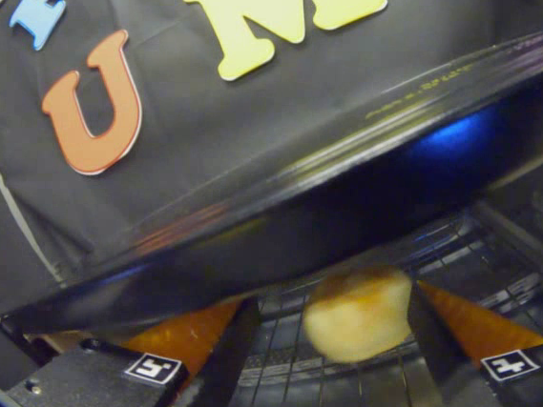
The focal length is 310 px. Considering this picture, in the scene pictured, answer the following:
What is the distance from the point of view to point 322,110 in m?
0.491

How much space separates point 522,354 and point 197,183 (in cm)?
55.9

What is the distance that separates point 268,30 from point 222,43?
0.090 m

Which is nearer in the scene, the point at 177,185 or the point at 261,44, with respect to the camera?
the point at 261,44

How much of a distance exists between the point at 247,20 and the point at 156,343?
58.1cm

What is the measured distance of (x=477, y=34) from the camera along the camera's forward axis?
0.384 m

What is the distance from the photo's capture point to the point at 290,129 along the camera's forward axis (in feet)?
1.672

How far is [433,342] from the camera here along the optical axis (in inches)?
3.95

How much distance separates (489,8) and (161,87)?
671 mm

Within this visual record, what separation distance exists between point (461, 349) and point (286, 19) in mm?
580

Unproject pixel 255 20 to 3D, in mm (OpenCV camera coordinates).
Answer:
(-47, -377, 475)

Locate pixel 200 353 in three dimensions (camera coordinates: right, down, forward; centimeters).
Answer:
(-3.0, 6.5, 10.4)

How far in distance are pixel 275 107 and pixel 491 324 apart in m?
0.490

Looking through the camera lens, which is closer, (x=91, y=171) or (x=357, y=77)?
(x=357, y=77)

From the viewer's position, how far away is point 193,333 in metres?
0.117

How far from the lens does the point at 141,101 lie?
0.550 metres

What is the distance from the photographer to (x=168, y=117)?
548 mm

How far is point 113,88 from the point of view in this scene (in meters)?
0.551

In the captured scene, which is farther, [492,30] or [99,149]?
[99,149]

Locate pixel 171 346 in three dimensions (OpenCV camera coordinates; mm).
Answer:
(-41, 63, 103)

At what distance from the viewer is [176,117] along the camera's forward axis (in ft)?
1.790
